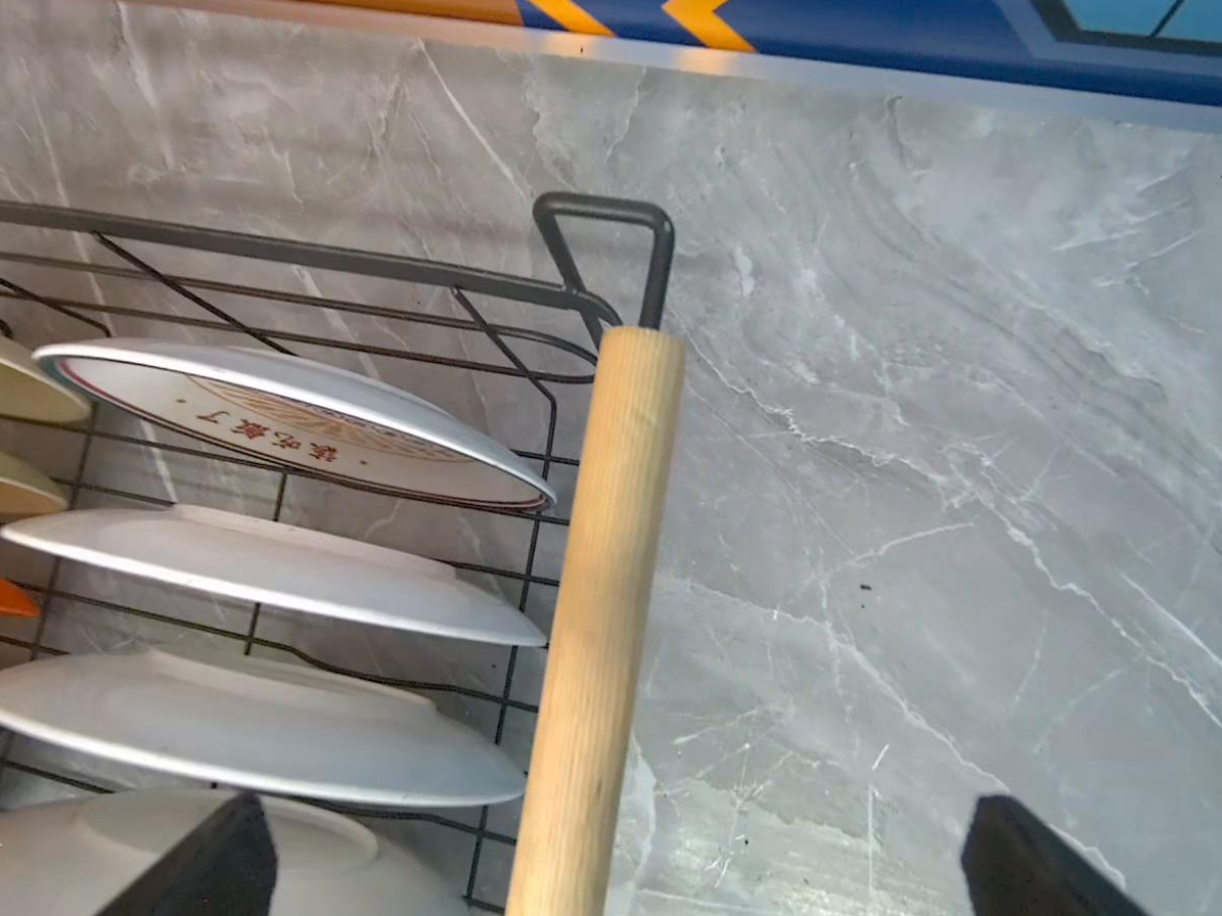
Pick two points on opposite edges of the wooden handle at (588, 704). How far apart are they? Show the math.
Real span ≈ 1.7 cm
Endpoints: (542, 697), (632, 711)
Span in pixels = sqrt((632 - 542)^2 + (711 - 697)^2) = 91 px
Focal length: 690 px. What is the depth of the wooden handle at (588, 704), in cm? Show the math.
Depth = focal length * real span / span in pixels = 690 * 1.7 / 91 = 12.9 cm
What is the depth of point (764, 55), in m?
0.380
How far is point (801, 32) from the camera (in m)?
0.364
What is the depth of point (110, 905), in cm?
7.2
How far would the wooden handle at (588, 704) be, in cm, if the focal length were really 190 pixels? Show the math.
Depth = focal length * real span / span in pixels = 190 * 1.7 / 91 = 3.5 cm
